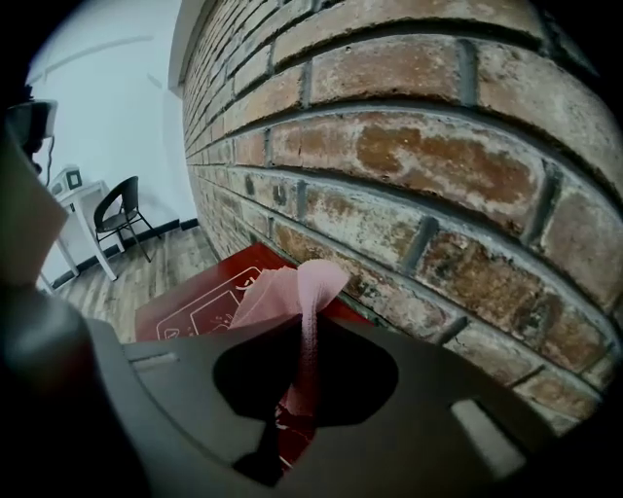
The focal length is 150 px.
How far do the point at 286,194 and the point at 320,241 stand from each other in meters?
0.07

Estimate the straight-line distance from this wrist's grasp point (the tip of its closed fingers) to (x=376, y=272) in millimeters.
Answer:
70

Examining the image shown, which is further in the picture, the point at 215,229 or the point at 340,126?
the point at 215,229

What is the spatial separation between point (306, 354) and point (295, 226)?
133mm

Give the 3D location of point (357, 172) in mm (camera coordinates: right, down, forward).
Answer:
(34, -52, 99)

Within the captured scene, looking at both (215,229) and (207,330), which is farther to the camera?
(215,229)

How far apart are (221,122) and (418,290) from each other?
1.401ft

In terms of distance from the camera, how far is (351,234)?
0.404 ft

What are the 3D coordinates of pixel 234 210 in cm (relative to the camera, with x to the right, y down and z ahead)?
(-18.7, -8.1, 32.5)

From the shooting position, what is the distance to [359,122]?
8.1 cm

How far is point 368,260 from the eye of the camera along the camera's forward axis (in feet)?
0.39

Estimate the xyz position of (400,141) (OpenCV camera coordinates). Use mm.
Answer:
(54, -63, 70)

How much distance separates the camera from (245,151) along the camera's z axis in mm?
197

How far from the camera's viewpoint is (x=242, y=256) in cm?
17.8

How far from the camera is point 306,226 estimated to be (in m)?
0.16

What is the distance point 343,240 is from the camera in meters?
0.13

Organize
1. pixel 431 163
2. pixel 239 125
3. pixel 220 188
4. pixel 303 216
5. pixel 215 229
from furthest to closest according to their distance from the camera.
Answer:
pixel 215 229 → pixel 220 188 → pixel 239 125 → pixel 303 216 → pixel 431 163

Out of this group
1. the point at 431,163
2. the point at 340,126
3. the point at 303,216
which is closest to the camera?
the point at 431,163

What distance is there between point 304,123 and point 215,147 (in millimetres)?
332

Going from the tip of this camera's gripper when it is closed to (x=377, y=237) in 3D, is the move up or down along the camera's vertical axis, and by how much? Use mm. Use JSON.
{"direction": "up", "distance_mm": 58}

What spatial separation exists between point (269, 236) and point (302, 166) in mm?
135

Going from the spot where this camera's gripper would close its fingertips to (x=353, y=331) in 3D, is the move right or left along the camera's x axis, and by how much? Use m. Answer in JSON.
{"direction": "right", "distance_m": 0.029}

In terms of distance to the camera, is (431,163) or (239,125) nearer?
(431,163)

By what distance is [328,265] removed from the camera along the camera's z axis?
0.12 m

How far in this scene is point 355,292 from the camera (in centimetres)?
14.4

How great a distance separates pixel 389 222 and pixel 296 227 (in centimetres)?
10.7

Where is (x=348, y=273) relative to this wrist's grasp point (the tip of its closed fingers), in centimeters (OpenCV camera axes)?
(4.3, -2.3, 3.6)
